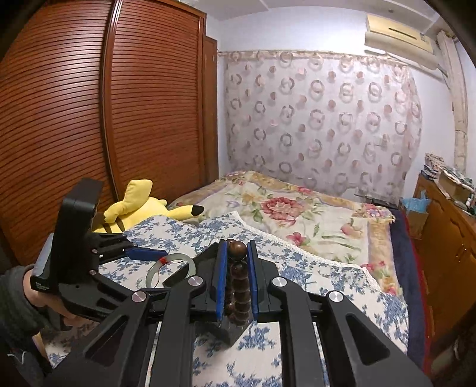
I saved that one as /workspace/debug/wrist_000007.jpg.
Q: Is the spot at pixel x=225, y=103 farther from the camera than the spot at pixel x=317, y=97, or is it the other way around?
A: spot at pixel x=225, y=103
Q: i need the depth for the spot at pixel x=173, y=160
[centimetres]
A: 113
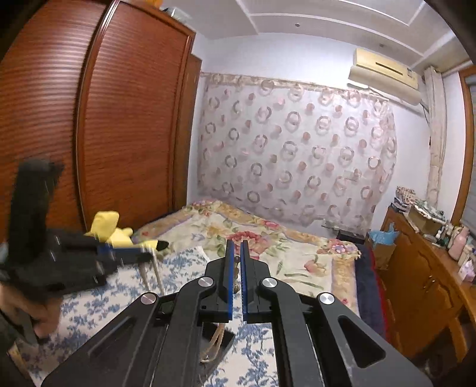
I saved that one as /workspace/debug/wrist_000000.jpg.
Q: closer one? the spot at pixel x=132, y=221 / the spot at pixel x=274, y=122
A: spot at pixel x=132, y=221
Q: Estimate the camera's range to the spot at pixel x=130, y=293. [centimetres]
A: 34
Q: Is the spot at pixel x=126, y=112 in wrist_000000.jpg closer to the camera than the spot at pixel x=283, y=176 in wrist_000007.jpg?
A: Yes.
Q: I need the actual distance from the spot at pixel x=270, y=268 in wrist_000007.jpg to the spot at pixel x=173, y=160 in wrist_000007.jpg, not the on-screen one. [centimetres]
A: 116
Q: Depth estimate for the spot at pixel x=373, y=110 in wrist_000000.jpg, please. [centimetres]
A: 135
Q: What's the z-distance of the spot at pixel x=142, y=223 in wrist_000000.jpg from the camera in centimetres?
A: 112
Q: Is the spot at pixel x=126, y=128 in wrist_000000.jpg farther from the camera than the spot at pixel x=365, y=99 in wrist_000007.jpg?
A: No.
